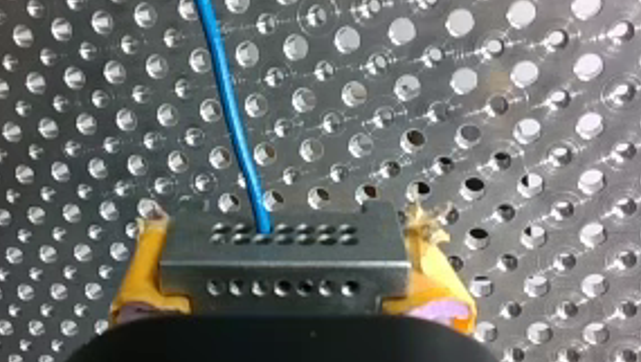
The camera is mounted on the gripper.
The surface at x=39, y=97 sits 292 millimetres from the camera.
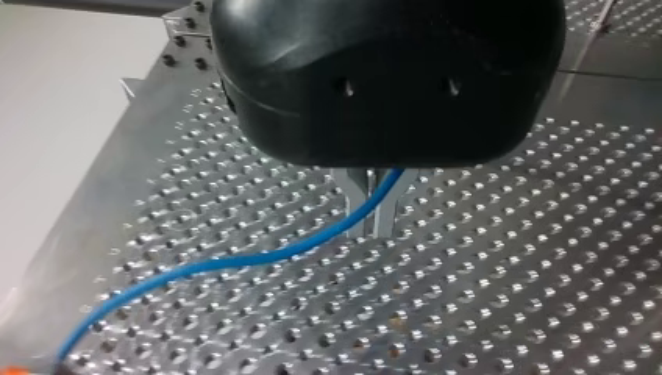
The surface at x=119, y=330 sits 274 millimetres from the camera.
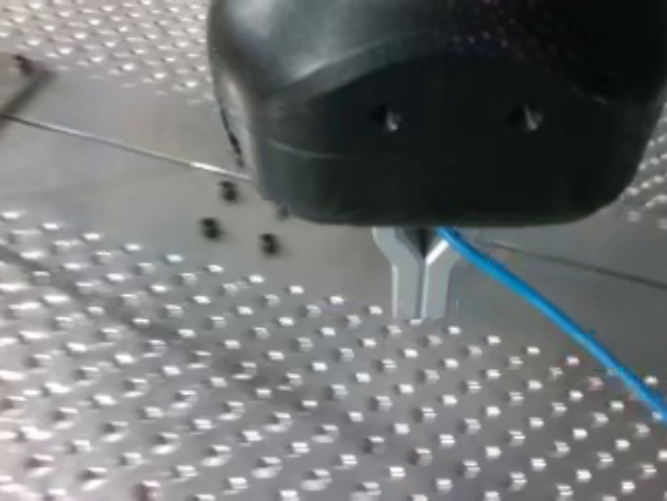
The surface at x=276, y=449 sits 253 millimetres from the camera.
